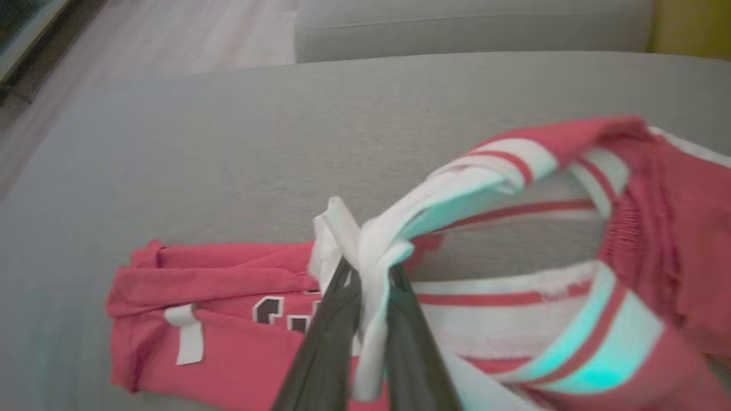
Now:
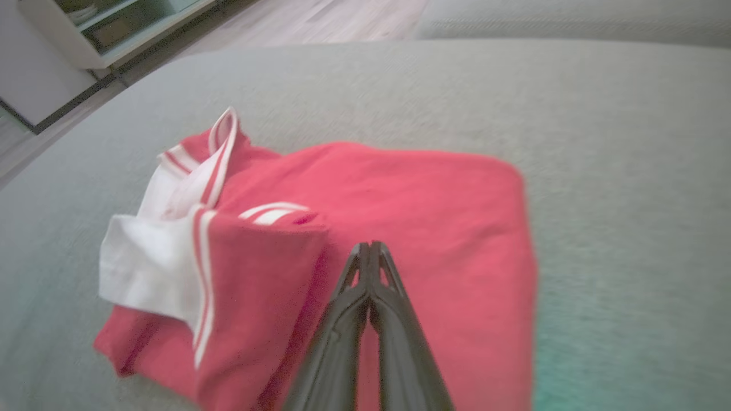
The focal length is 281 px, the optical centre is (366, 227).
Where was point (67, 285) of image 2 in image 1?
[80, 341]
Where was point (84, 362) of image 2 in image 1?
[114, 386]
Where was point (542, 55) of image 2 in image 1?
[375, 94]
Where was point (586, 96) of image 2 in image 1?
[394, 140]
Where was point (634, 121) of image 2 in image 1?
[419, 162]
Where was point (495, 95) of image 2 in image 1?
[337, 146]
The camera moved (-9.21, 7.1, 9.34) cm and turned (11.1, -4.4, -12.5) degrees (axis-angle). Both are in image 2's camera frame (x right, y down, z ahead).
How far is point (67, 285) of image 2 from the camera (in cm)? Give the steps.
Same point in image 1: (80, 341)
Lens distortion: too large to triangulate
Estimated depth ≈ 21.1 cm
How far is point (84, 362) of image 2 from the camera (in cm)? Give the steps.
Same point in image 1: (114, 386)
Lens distortion: too large to triangulate
Estimated depth ≈ 17.0 cm
